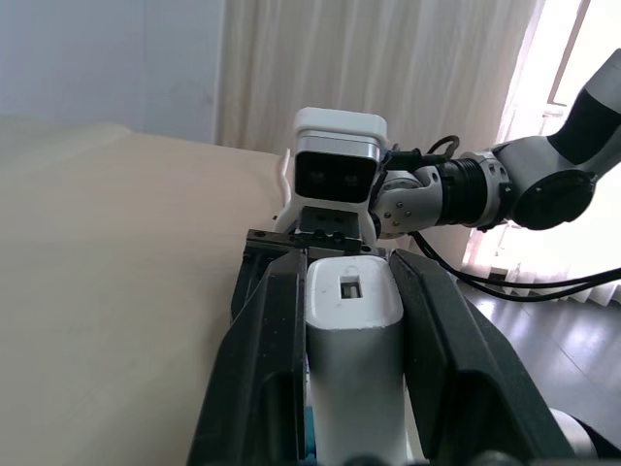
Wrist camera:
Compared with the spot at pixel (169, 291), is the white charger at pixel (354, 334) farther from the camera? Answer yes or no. No
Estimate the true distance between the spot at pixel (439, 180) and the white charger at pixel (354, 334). They're about 241 millimetres apart.
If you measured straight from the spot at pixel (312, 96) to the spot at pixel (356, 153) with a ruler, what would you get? Close to 1231 millimetres.
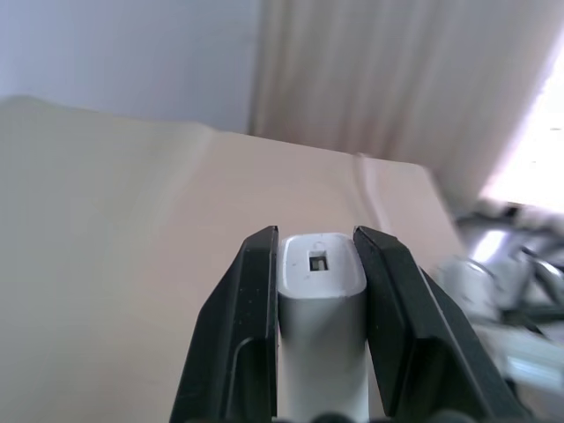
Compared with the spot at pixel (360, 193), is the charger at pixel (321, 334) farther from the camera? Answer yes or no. No
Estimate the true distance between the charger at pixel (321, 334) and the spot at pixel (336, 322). They're about 5 millimetres apart.
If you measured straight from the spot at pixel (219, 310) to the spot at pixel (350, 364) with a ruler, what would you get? Close to 38 millimetres.
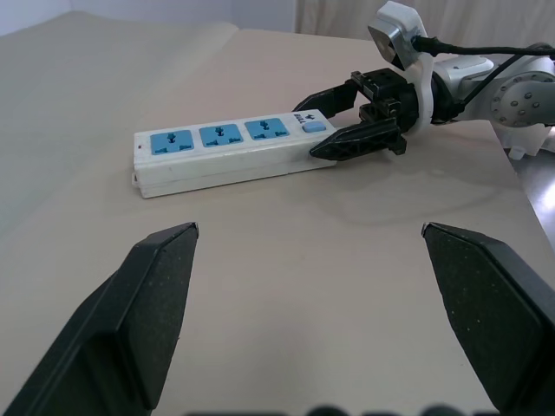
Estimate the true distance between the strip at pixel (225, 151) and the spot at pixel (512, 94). They're about 253 millimetres apart.
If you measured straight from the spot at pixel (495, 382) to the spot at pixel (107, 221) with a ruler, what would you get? Close to 268 millimetres.
